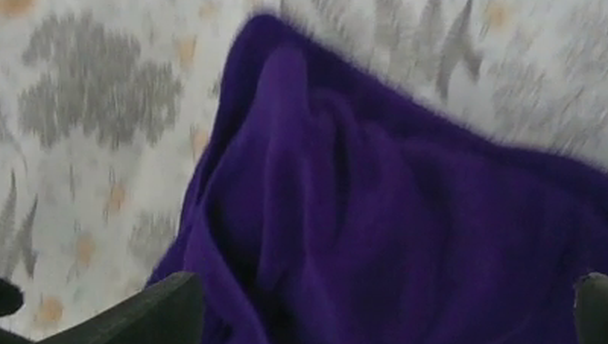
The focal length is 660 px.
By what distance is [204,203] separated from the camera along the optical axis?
12.08 inches

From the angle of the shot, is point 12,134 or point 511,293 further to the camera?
point 12,134

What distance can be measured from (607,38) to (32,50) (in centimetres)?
35.4

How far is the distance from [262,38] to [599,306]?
250 millimetres

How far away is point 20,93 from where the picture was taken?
1.486 feet

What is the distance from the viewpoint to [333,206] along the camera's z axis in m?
0.276

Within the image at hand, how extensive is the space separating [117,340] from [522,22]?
28.5 cm

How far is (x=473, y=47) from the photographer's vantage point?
0.339 meters

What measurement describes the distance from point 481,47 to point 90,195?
24.4 cm

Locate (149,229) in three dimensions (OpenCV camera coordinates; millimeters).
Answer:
(-87, 33, 391)

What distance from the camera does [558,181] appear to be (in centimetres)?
28.6

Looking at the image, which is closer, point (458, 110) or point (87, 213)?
point (458, 110)

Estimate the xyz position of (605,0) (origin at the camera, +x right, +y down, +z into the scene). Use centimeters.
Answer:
(15.1, -8.6, 31.7)

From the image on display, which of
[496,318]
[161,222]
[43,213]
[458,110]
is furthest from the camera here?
[43,213]

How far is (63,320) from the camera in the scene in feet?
1.313

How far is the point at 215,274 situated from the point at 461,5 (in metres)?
0.188

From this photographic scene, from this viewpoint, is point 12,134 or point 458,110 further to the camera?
point 12,134

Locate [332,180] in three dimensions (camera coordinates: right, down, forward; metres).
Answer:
(0.013, 0.004, 0.278)

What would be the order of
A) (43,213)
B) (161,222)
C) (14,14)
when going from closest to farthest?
(161,222) < (43,213) < (14,14)

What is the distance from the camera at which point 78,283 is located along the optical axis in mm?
402

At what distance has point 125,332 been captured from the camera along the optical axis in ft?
0.361

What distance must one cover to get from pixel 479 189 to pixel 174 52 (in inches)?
8.57

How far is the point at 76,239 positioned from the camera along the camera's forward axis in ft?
1.343
